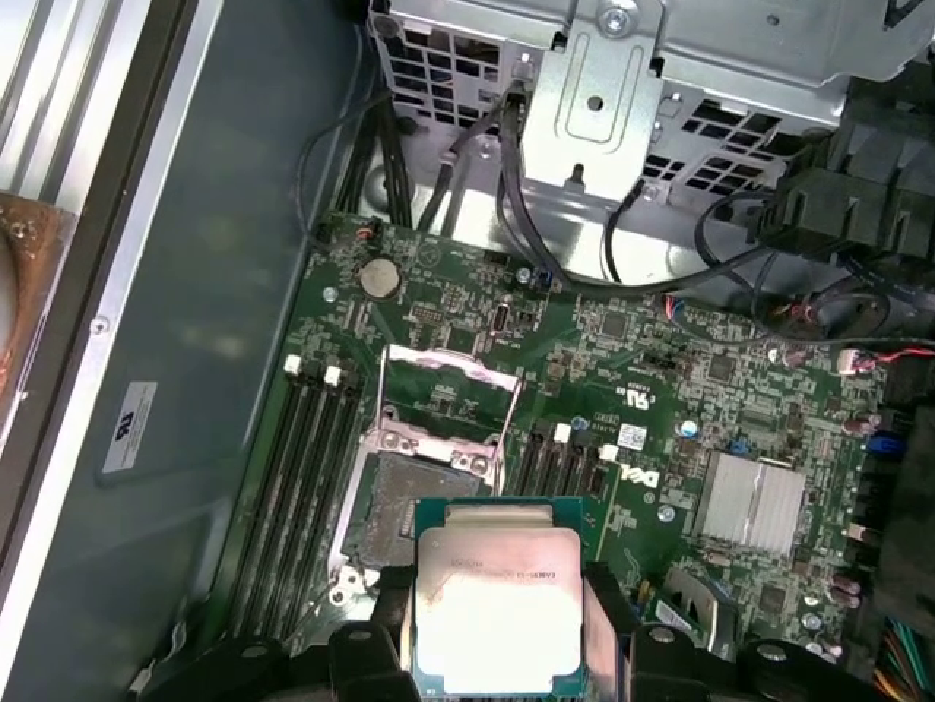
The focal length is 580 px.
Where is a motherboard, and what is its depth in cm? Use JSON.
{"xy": [712, 457], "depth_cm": 29.0}
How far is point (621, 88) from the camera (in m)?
0.22
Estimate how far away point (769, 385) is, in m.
0.30
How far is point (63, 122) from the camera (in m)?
0.33
